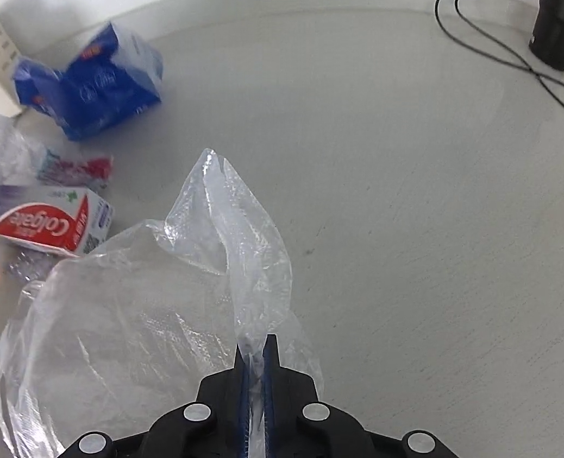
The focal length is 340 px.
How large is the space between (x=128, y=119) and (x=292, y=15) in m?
0.251

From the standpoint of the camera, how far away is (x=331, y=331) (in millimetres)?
190

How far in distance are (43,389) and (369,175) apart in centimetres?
26.9

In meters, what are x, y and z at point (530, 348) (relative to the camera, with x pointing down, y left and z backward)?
(0.074, -0.172, -0.170)

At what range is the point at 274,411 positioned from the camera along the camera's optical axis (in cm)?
7.7

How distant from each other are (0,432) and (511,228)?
44.3 centimetres

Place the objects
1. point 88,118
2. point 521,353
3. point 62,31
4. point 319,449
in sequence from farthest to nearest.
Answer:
point 62,31
point 88,118
point 521,353
point 319,449

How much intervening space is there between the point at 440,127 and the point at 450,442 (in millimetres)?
245

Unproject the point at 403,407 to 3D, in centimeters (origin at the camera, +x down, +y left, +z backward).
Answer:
(10.1, -7.2, -16.4)

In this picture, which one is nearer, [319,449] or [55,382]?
[319,449]

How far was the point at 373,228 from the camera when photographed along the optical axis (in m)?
0.220

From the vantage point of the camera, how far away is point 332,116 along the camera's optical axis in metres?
0.274

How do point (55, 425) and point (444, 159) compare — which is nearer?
point (55, 425)

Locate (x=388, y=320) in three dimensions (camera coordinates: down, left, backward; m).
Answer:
(0.054, -0.065, -0.190)

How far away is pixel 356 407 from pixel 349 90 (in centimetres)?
26.1

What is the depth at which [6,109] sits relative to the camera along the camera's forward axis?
0.341 metres

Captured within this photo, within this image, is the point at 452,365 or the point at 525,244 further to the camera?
the point at 525,244

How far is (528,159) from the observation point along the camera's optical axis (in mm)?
243

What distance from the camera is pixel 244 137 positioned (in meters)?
0.270

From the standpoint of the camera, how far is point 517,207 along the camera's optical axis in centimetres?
22.1

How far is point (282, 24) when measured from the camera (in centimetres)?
36.6

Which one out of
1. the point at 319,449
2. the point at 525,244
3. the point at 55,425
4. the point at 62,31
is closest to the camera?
the point at 319,449

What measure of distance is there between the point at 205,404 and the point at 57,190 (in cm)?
21.4
